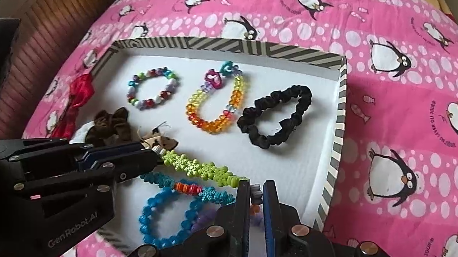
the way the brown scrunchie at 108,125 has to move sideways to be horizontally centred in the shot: right.
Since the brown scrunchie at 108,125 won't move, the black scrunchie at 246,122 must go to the left in the image to meet it.
